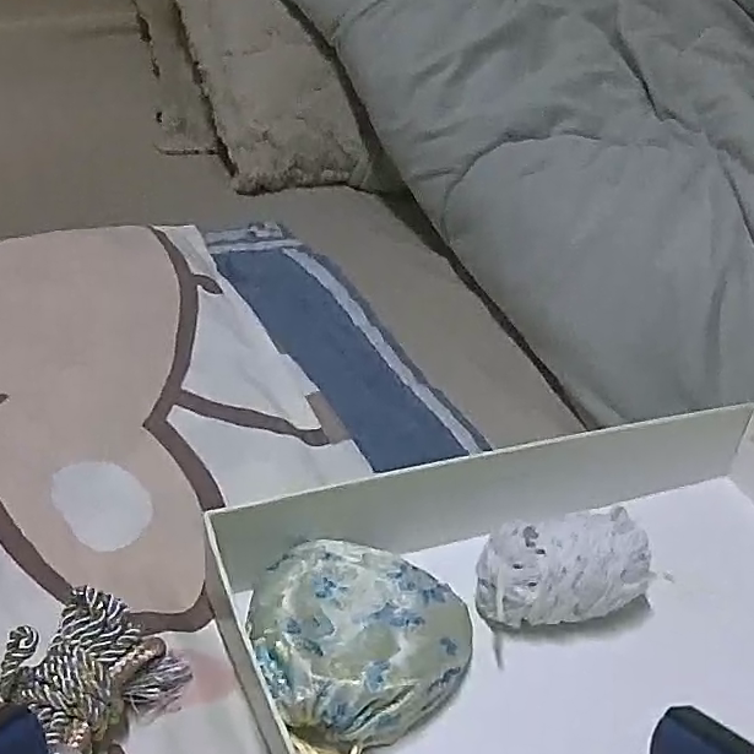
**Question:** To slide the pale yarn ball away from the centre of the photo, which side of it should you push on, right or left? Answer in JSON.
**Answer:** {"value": "left"}

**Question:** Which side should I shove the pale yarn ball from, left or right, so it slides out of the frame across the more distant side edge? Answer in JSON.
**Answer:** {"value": "right"}

